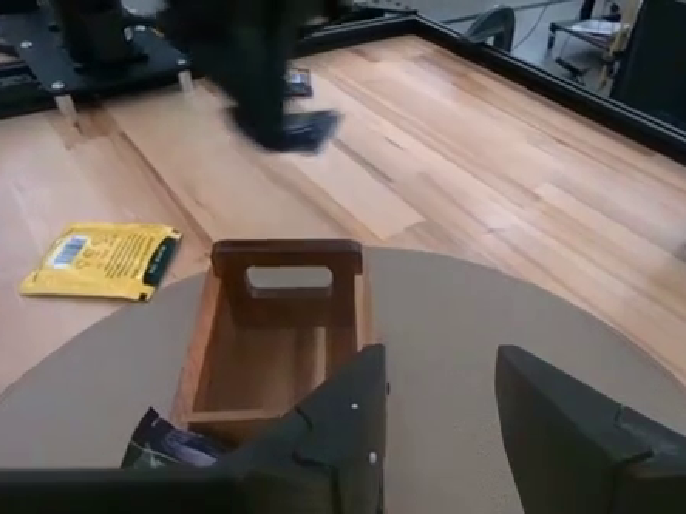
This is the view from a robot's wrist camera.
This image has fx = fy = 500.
Looking at the image, how far left or right of the fingertips is the wooden tray at (280, 334)?
7.3cm left.
how far till the fingertips are even with the wooden tray at (280, 334)
14.0cm.
